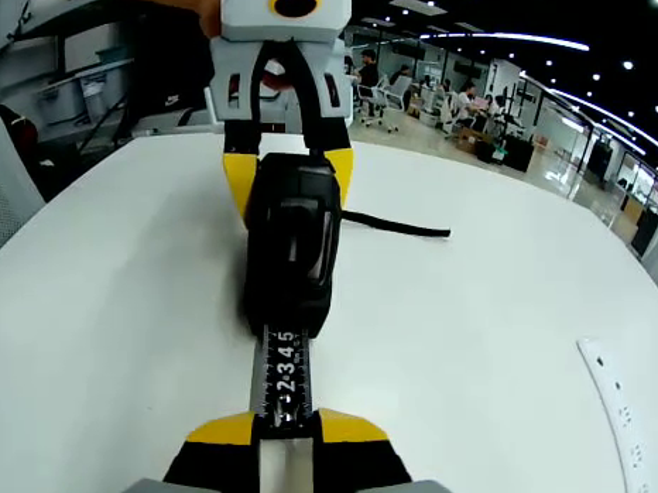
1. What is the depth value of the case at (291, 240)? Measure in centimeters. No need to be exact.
approx. 14cm
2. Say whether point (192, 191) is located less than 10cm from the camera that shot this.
no
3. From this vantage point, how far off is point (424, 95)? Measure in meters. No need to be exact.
approx. 4.78m
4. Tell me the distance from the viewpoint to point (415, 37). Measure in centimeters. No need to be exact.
approx. 462cm
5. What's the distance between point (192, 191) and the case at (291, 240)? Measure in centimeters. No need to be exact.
approx. 21cm
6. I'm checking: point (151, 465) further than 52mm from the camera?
yes
